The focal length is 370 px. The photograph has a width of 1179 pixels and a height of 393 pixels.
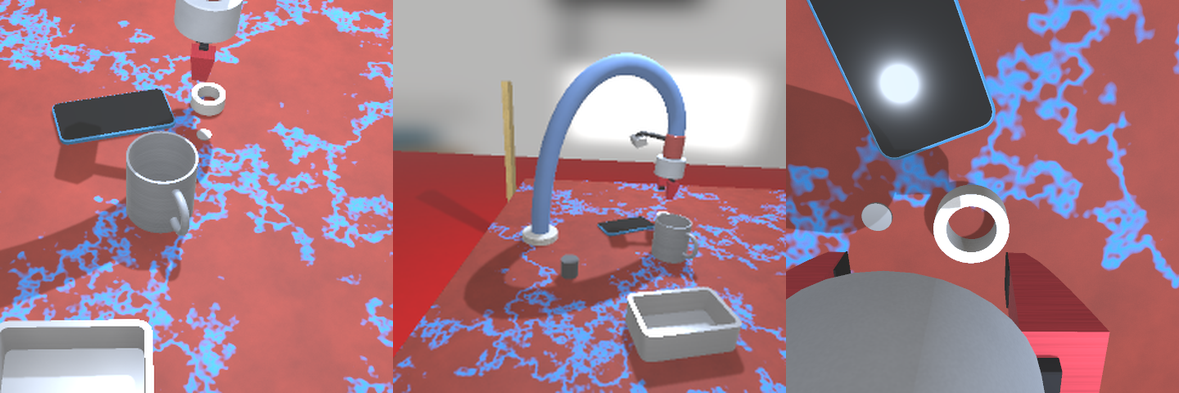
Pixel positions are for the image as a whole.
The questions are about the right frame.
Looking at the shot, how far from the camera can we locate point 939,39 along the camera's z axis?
0.665ft

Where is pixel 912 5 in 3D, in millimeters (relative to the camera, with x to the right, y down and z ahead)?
(-38, -103, 197)

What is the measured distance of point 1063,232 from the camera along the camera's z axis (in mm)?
254

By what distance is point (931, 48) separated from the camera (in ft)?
0.670

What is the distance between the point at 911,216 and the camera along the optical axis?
0.812 feet

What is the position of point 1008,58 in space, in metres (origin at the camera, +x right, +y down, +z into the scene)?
(0.015, -0.081, 0.215)

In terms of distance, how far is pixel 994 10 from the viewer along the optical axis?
206 millimetres

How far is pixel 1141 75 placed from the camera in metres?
0.220

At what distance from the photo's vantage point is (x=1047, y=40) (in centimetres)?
21.2

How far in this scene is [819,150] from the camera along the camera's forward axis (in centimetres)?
23.1

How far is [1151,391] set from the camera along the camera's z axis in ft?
1.009

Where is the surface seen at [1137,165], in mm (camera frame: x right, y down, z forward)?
(102, -20, 239)
